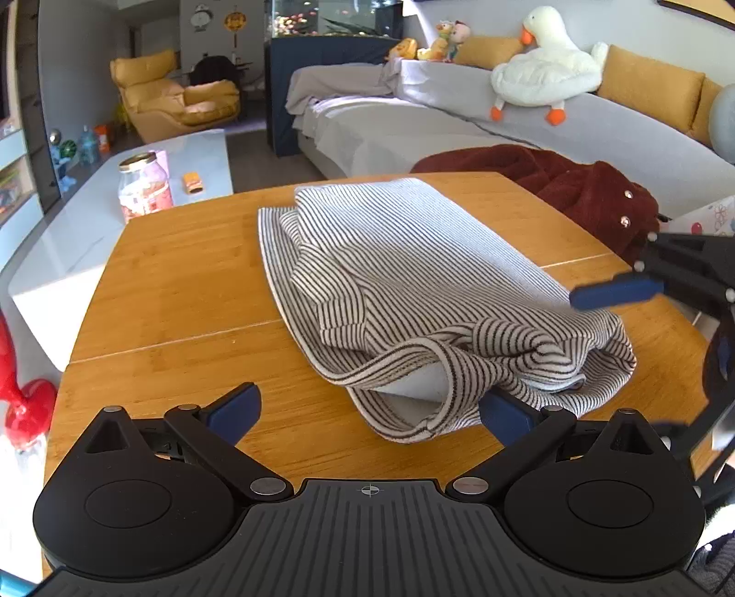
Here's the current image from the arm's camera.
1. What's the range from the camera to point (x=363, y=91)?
6.1 ft
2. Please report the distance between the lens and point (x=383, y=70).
6.2 ft
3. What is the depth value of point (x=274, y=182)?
6.0 ft
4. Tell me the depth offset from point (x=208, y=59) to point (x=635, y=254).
-7.2 ft
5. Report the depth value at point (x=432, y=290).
0.8 ft
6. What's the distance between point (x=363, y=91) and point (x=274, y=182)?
2.7 ft
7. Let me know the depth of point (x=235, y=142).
8.7 ft
